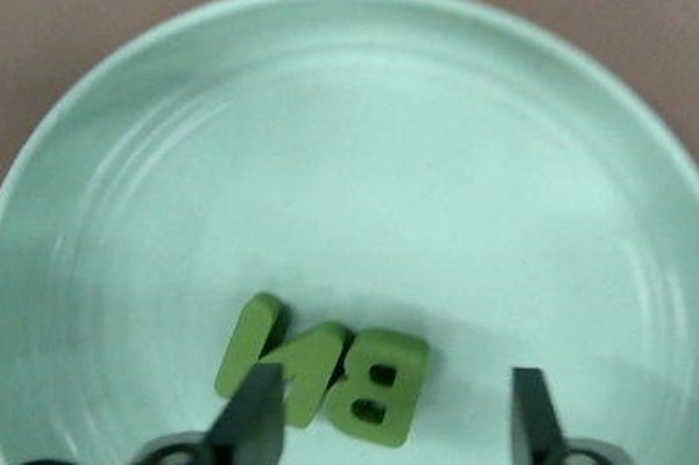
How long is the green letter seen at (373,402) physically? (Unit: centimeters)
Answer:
about 3.0 cm
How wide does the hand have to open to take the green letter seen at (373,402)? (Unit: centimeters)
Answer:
about 2.0 cm
